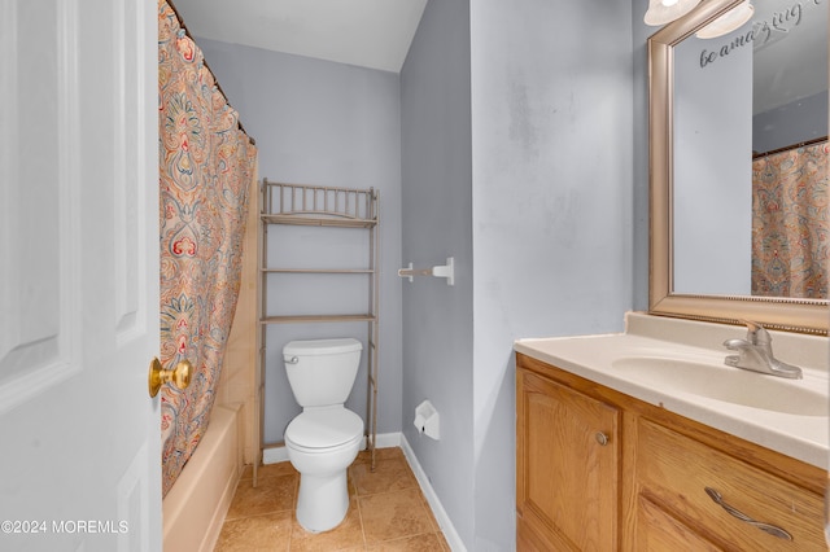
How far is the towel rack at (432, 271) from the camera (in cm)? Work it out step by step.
Edge pixels: (397, 271), (455, 271)
Actual size ≈ 23.7 cm
Size in pixels = 455 - 397 = 58 px
Focal length ≈ 340 px
Depth = focal length * actual size / size in pixels = 340 * 23.7 / 58 = 138.9 cm
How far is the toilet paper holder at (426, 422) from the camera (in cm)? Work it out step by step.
Edge pixels: (427, 399), (427, 436)
Actual size ≈ 16.6 cm
Size in pixels = 436 - 399 = 37 px
Depth = focal length * actual size / size in pixels = 340 * 16.6 / 37 = 152.5 cm
